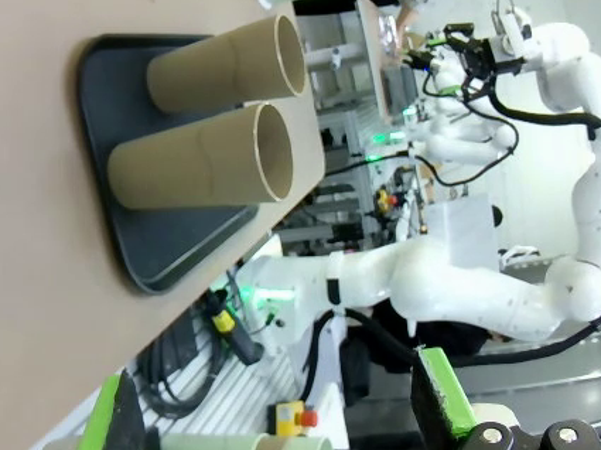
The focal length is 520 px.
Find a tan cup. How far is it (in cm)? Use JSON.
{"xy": [253, 62], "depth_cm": 48.2}
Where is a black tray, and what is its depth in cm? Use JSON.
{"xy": [161, 244], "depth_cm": 53.6}
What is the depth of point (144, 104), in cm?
54.0
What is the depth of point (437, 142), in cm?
225.2
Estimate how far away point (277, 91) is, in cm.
49.8
